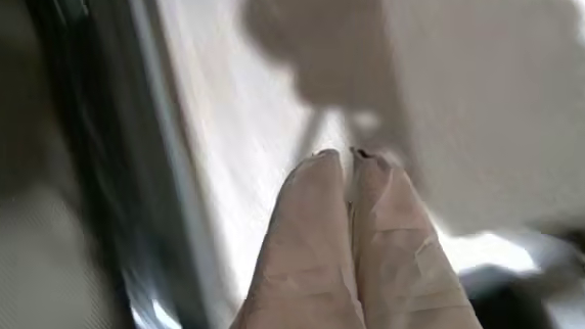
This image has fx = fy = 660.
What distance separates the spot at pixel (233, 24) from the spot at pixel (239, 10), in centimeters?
They're about 0.7 centimeters apart.
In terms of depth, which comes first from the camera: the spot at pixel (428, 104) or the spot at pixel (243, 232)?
That would be the spot at pixel (428, 104).
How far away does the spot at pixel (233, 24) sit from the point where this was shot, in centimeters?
The spot at pixel (233, 24) sits about 32.5 centimeters away.
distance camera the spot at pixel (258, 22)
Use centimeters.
I'd estimate 32.0 centimeters.
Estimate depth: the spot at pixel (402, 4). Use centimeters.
Roughly 29.6 centimeters from the viewpoint.
